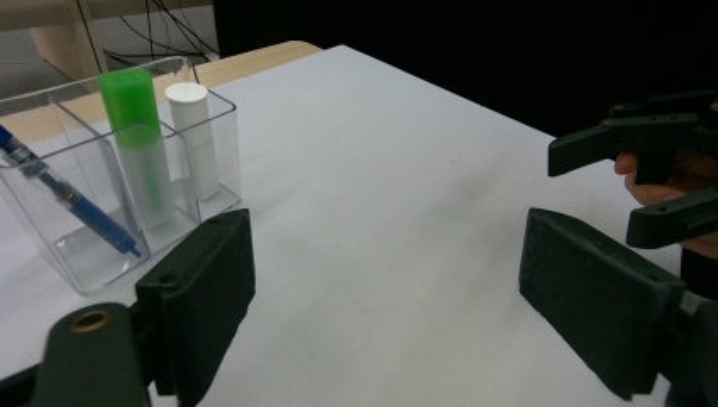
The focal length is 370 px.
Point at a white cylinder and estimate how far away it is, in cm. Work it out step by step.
Position in the image: (185, 94)
Opposite edges: (183, 82), (214, 194)
Size in pixels = √((214 − 183)² + (194 − 82)²) = 116 px
Actual size ≈ 7.9 cm
Depth = focal length × actual size / size in pixels = 370 × 7.9 / 116 = 25.2 cm
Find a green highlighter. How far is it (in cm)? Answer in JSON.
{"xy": [126, 83], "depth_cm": 18.2}
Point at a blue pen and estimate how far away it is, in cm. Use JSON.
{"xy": [33, 167], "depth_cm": 16.3}
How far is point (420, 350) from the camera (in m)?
0.233
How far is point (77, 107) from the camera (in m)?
0.218
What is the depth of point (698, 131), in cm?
21.9
